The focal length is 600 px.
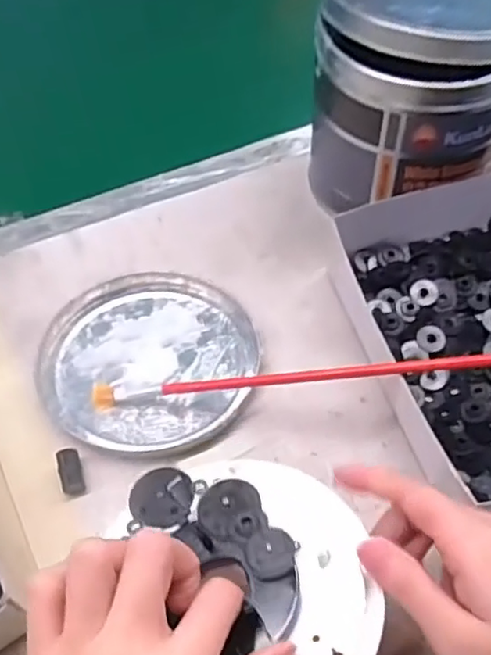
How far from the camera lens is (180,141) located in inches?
54.85

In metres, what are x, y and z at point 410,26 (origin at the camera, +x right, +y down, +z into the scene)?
(0.088, -0.146, 0.363)

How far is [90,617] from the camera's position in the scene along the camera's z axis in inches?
6.85

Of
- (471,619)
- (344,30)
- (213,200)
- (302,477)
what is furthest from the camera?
(213,200)

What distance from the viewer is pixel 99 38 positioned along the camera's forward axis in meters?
1.267

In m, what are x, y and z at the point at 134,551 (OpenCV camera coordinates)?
(-0.036, 0.074, 0.188)

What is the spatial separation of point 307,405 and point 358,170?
0.158m

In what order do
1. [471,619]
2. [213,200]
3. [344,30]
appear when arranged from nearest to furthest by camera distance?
[471,619], [344,30], [213,200]

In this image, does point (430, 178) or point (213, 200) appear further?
point (213, 200)

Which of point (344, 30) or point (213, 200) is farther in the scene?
point (213, 200)

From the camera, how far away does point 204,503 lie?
24.5cm

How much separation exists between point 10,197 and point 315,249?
3.084 feet

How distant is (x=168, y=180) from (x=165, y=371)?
17.4 cm

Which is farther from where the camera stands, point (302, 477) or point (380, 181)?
point (380, 181)

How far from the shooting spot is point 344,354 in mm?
372

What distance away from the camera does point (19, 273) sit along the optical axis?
1.421 feet

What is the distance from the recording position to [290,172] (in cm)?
48.7

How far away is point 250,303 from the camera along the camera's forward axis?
0.406 meters

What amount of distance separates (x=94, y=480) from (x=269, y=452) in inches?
3.98

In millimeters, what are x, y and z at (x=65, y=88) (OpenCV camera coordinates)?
(-311, -387, 1251)

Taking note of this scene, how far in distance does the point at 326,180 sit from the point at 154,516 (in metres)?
0.282

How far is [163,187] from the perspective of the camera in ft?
1.585

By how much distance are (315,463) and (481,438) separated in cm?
9.5
